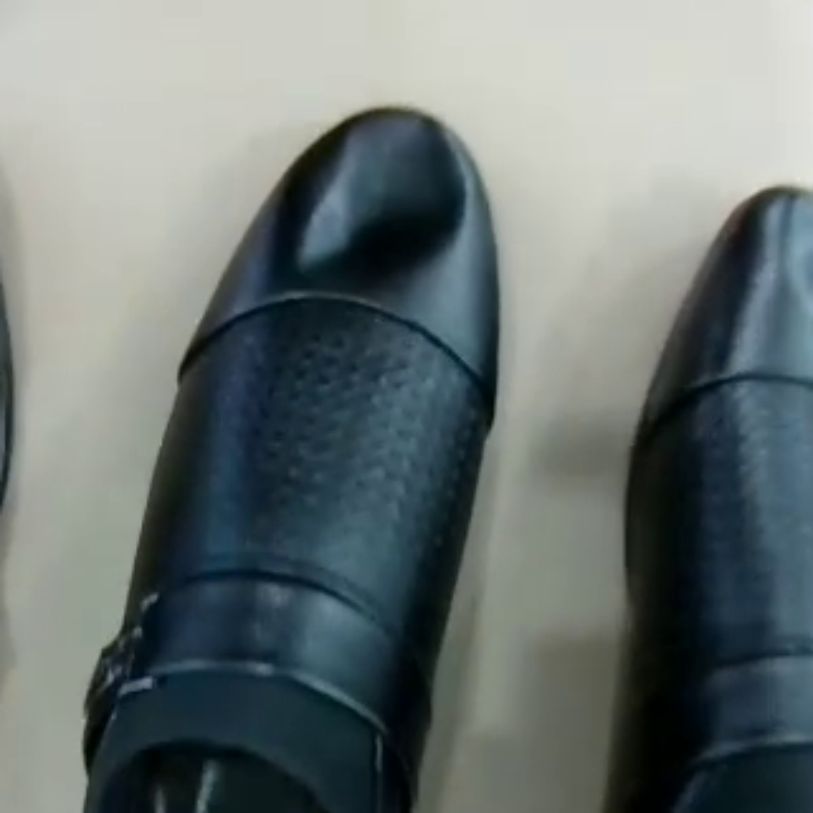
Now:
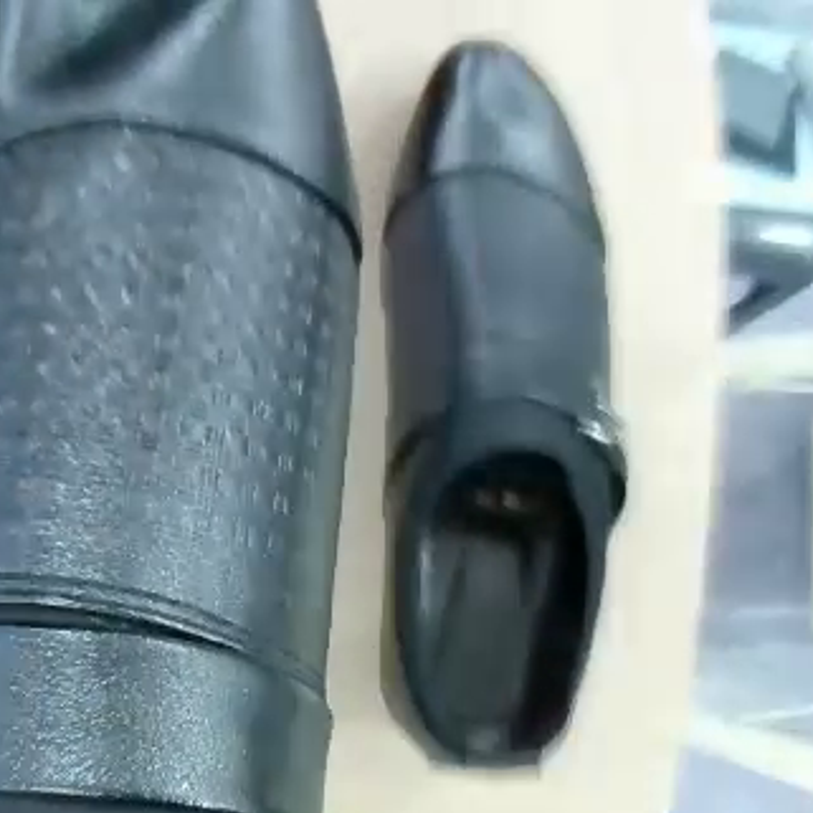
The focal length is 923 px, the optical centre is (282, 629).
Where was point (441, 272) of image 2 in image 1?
[733, 517]
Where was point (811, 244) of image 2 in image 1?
out of view
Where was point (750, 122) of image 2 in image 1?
out of view
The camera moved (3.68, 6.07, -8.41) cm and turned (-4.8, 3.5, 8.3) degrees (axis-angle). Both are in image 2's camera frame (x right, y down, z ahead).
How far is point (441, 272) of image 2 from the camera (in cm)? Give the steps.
In image 1: (733, 517)
Lens distortion: too large to triangulate
Depth by eye ≈ 28.9 cm
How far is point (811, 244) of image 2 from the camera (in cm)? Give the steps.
In image 1: out of view, so can't triangulate
Depth by eye ≈ 76.0 cm
